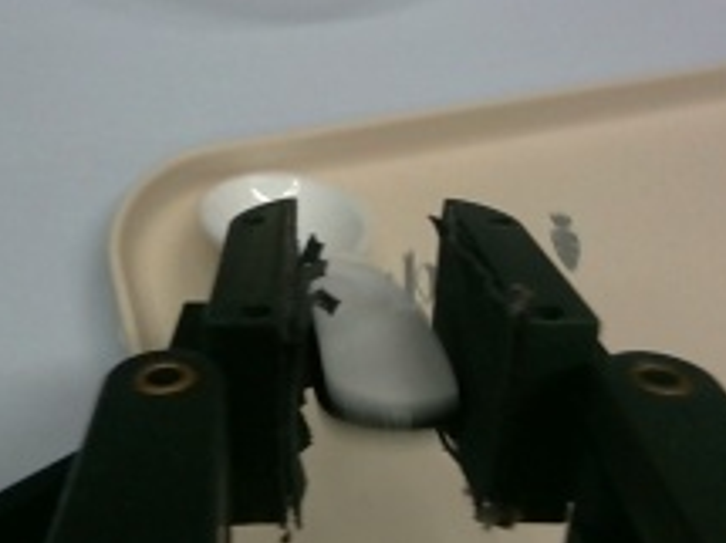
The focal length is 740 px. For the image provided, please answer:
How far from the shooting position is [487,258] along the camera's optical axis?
0.296ft

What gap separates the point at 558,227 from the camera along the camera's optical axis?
220 millimetres

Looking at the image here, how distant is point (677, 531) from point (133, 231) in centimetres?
15.3

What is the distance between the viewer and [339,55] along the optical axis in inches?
10.01

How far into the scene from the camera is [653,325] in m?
0.21

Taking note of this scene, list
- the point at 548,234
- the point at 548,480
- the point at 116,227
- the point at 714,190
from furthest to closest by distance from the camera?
the point at 714,190
the point at 548,234
the point at 116,227
the point at 548,480

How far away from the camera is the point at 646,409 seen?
0.07 m

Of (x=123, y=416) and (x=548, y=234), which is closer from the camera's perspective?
(x=123, y=416)

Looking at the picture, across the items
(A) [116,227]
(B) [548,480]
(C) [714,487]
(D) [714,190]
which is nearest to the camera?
(C) [714,487]

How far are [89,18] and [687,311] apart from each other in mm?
212

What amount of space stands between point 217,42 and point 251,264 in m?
0.18

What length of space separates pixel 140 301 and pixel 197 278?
0.02 metres

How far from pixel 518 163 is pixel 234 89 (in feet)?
0.31

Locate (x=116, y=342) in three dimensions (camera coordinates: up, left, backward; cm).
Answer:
(-1.7, 6.1, -17.7)

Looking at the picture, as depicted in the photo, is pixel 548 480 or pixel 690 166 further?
pixel 690 166

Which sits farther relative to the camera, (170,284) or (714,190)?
(714,190)

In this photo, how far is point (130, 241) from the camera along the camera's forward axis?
0.18 metres

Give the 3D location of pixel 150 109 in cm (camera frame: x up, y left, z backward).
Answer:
(5.1, 6.7, -22.5)

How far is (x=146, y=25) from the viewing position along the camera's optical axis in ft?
0.81

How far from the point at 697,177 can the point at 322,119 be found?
0.400 ft

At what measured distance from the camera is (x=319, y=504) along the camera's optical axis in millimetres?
162

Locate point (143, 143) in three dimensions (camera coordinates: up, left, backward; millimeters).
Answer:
(39, 67, -216)

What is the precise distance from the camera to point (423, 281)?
0.20m
